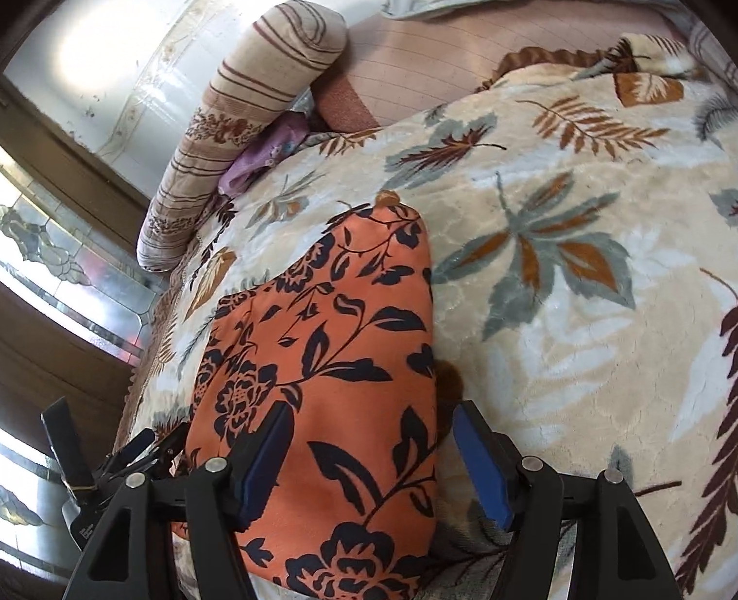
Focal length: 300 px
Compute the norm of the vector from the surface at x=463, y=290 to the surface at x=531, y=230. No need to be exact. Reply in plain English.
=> The distance is about 74 mm.
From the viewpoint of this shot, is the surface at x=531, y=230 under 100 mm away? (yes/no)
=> no
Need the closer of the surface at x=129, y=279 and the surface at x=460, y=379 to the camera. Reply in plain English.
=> The closer one is the surface at x=460, y=379.
